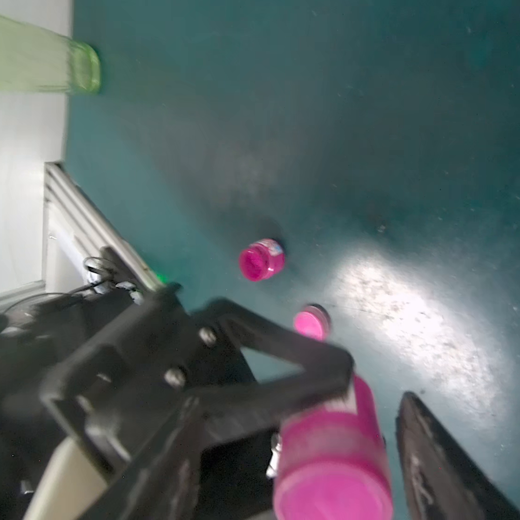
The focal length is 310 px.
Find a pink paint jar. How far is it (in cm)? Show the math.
Position in the image: (261, 259)
Endpoints: (241, 270), (282, 249)
Apparent span = √((282 - 241)² + (270 - 249)²) = 46 px
Real span ≈ 4.3 cm
Distance = focal length · real span / apparent span = 310 · 4.3 / 46 = 29.0 cm
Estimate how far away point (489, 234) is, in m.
0.21
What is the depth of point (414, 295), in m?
0.25
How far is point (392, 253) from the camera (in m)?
0.25
